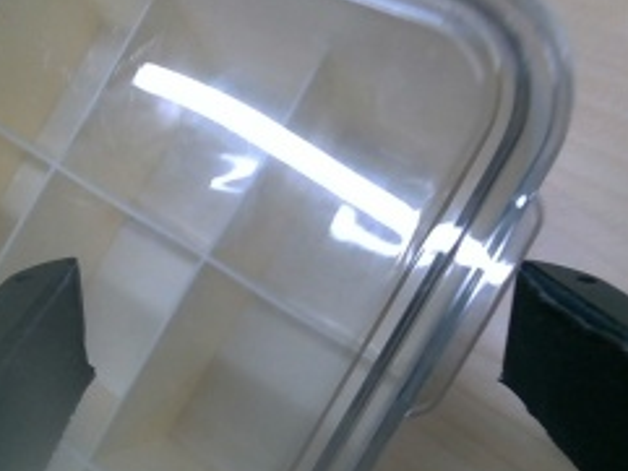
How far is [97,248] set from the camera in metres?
0.196

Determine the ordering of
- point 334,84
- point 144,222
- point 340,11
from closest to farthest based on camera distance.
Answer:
1. point 340,11
2. point 334,84
3. point 144,222

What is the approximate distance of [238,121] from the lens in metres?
0.200

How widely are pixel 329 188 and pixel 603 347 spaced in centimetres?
11.8

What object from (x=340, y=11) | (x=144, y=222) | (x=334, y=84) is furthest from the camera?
(x=144, y=222)

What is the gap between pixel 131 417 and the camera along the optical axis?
15.3 cm

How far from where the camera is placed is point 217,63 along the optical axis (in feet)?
0.651

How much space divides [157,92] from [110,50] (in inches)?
1.73

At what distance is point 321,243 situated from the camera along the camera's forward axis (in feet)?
0.608

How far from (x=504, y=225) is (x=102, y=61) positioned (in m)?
0.169

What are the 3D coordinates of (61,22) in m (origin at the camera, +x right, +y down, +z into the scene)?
(-0.093, -0.079, 0.200)

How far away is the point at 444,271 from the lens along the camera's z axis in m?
0.106

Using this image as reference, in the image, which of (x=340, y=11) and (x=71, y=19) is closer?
(x=340, y=11)

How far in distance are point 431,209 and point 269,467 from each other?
0.314 feet

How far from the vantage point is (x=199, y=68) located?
0.197 m

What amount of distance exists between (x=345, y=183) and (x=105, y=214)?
0.083 m

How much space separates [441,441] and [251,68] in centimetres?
13.2

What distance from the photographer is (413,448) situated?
0.566 feet

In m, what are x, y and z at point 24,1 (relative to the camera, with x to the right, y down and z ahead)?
(-0.101, -0.082, 0.188)

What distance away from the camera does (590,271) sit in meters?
0.174

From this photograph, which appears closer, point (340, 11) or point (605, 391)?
point (605, 391)

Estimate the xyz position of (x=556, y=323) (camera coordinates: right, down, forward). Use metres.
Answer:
(0.035, 0.013, 0.088)

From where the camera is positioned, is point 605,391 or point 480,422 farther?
point 480,422
